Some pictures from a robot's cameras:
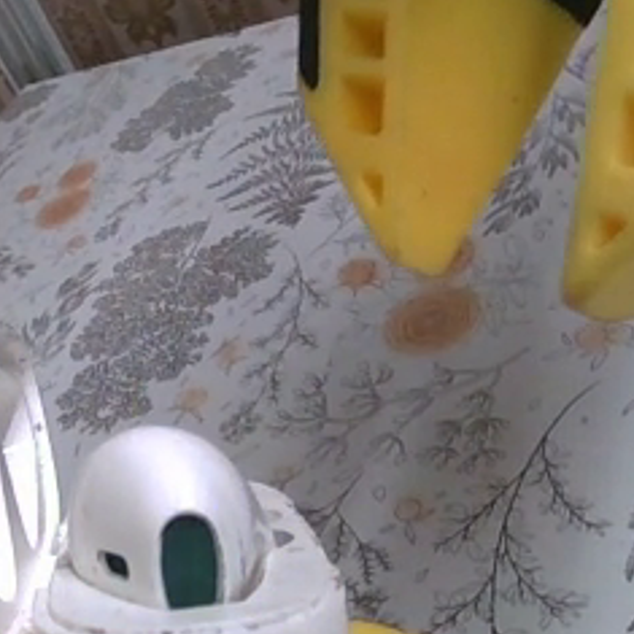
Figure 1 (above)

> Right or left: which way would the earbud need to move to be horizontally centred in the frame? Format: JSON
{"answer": "right"}
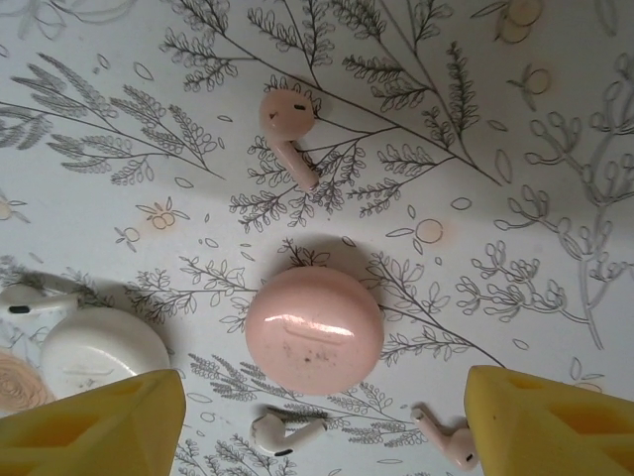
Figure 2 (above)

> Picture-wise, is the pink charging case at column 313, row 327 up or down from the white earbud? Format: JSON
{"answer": "up"}
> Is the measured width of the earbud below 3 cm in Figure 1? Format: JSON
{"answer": true}
